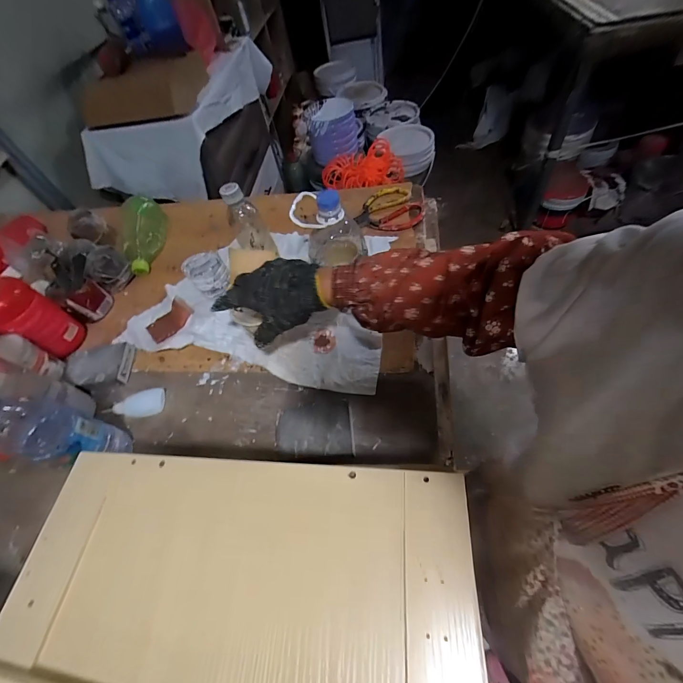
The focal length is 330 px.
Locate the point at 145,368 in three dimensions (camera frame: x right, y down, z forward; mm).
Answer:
(-325, 45, 550)

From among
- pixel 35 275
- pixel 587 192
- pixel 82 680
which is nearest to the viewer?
pixel 82 680

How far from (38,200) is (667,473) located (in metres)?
1.47

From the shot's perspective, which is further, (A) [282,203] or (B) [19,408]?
(A) [282,203]

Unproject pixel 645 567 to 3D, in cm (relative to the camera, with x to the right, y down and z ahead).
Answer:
(16.2, 12.1, 17.7)

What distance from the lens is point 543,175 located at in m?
1.49

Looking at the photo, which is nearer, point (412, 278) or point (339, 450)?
point (412, 278)

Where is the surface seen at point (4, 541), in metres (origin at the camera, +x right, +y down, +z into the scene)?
(-0.430, 0.255, 0.423)

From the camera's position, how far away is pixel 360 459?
1.373 feet

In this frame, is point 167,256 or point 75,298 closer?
point 75,298

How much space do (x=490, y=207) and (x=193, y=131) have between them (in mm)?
1317

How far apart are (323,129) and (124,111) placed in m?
0.73

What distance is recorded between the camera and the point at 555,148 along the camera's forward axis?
4.104ft

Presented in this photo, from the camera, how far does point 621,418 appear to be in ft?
0.64

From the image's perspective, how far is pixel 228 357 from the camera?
1.737ft

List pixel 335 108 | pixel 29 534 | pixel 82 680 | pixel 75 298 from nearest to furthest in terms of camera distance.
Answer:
pixel 82 680 → pixel 29 534 → pixel 75 298 → pixel 335 108

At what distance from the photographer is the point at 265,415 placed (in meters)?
0.47

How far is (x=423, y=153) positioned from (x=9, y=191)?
1512mm

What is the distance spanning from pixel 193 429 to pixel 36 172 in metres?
1.11

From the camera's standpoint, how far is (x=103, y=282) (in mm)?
632

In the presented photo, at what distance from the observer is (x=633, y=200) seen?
147.5 centimetres

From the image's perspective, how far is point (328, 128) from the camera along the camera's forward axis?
4.598 ft

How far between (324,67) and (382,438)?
8.285 feet
